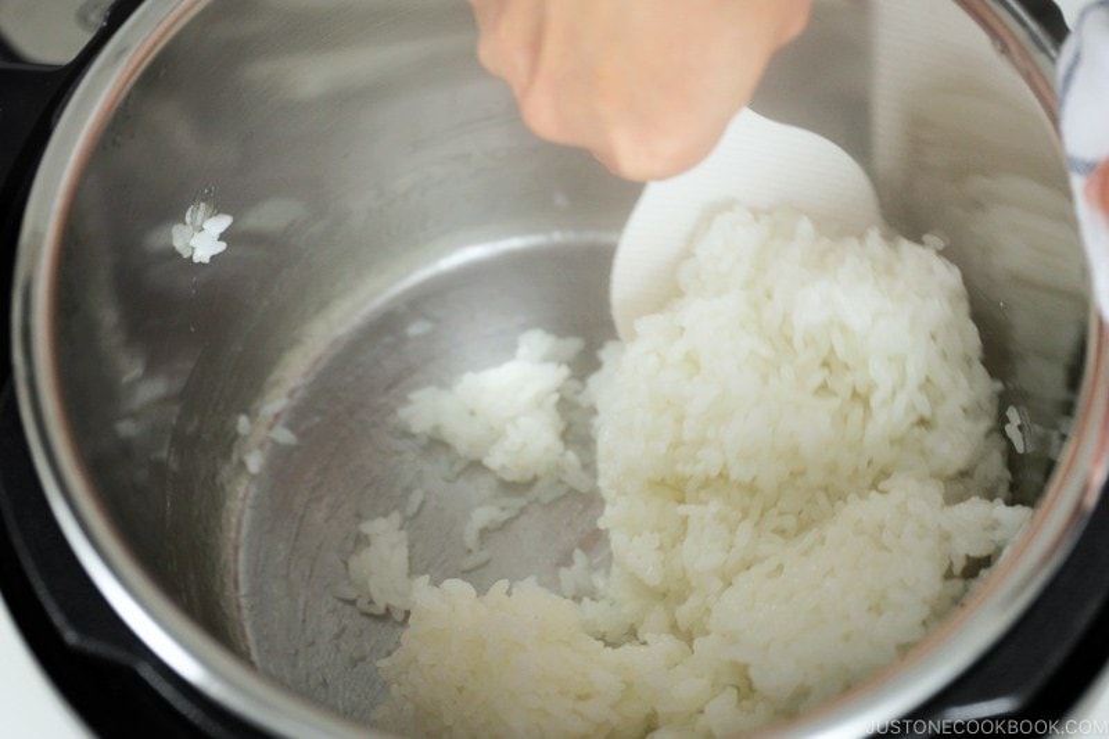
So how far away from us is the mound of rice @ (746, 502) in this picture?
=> The camera sees the mound of rice @ (746, 502) at a depth of 41.6 centimeters.
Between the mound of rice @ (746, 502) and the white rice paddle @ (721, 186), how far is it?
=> Taking depth into account, the white rice paddle @ (721, 186) and the mound of rice @ (746, 502) are 8.5 centimeters apart.
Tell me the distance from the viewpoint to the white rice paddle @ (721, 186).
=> In this image, the depth of the white rice paddle @ (721, 186) is roughly 45.3 centimeters.
